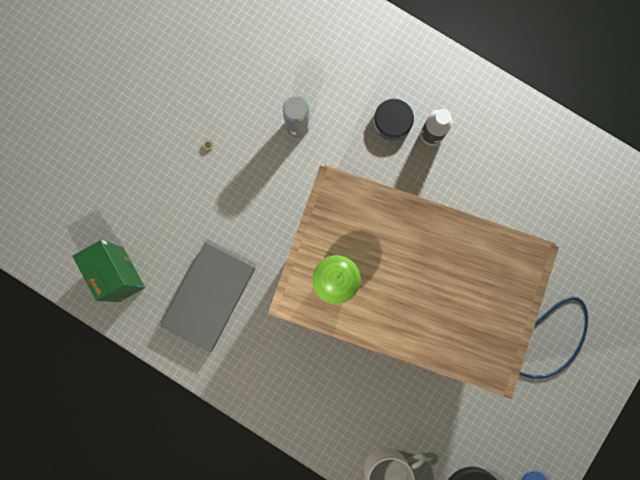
> I want to know how far the mug @ (391, 467) is from the box @ (108, 272).
The distance is about 0.69 m.
> How far is the bottle @ (436, 127) from the spot at pixel (206, 335)?
approx 0.63 m
> Distance of the spot at pixel (375, 321) relative to the spot at pixel (215, 285)?
Roughly 0.51 m.
> How far is the mug @ (391, 467) from where the picture was taken?
It's about 1.42 m away.
> How far off is the bottle @ (436, 127) from whoever took this picture?
Looks like 1.38 m.
> Depth to the spot at pixel (206, 335), please.
It's roughly 1.42 m from the lens.
> Is the spot at pixel (375, 321) more distant from the camera than 0.66 m?
Yes.
